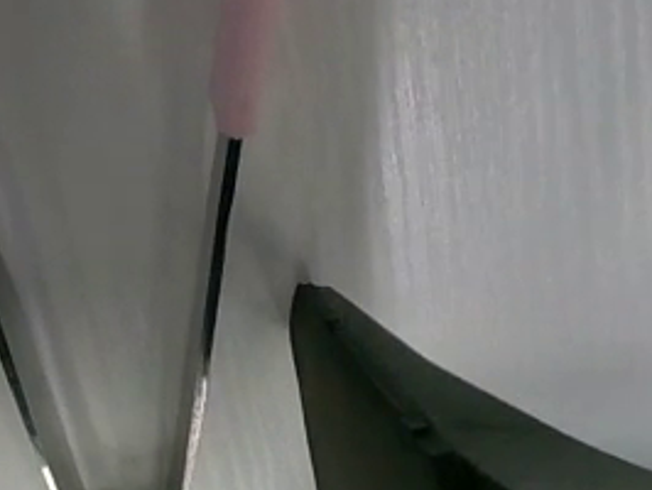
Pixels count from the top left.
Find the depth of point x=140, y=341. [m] About 0.151 m.
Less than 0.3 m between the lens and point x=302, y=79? Yes
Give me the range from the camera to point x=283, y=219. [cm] It's about 14.4 cm away.
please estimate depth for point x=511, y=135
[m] About 0.143 m.
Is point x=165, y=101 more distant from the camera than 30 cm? No
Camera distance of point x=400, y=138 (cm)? Estimated at 14.1 cm.
